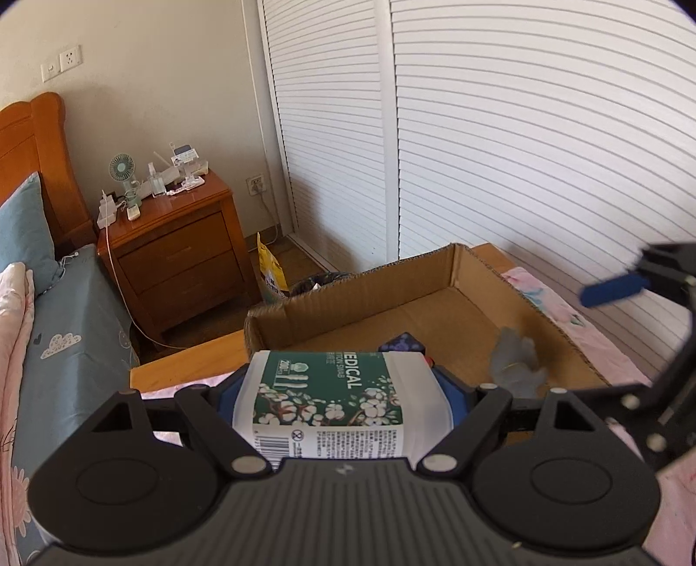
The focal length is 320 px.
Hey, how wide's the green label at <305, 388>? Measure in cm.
I'd say 5.0 centimetres.

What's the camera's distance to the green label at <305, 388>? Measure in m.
Roughly 0.115 metres from the viewpoint.

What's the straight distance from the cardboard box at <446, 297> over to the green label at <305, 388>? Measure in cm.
The distance is about 29.3 centimetres.

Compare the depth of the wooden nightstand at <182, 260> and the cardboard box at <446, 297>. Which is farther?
the wooden nightstand

